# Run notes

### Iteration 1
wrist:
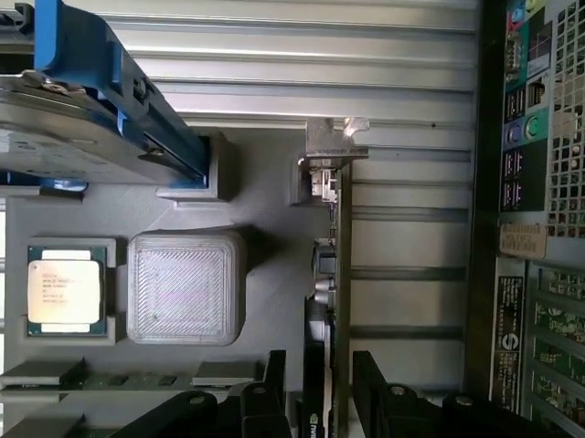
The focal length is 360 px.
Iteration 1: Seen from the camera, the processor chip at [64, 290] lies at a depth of 0.21 metres.

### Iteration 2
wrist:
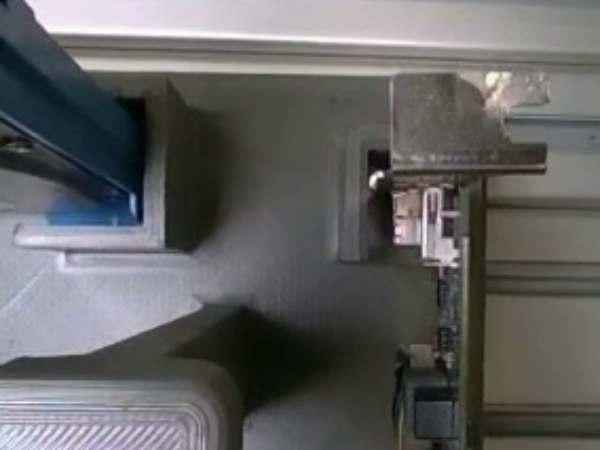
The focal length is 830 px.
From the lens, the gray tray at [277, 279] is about 0.22 metres away.
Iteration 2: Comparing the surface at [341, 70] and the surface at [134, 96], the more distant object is the surface at [341, 70].
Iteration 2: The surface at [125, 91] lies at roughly 0.19 metres from the camera.
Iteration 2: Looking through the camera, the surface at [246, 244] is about 0.22 metres away.
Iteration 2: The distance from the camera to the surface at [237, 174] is 0.22 metres.
